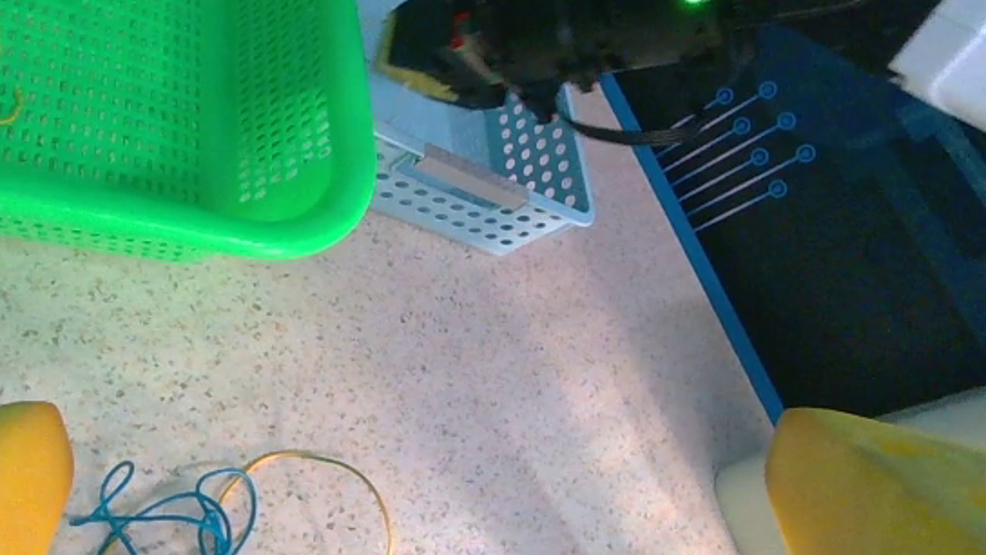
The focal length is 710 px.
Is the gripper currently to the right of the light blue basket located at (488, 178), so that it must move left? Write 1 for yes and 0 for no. 0
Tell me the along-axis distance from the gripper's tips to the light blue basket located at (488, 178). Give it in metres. About 0.30 m along the axis.
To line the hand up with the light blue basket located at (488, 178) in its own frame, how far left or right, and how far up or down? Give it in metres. The gripper should go 0.04 m to the right and 0.11 m down.
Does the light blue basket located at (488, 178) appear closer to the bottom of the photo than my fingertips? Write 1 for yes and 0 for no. 0.
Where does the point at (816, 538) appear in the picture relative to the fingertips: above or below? In the picture, the point at (816, 538) is below the fingertips.
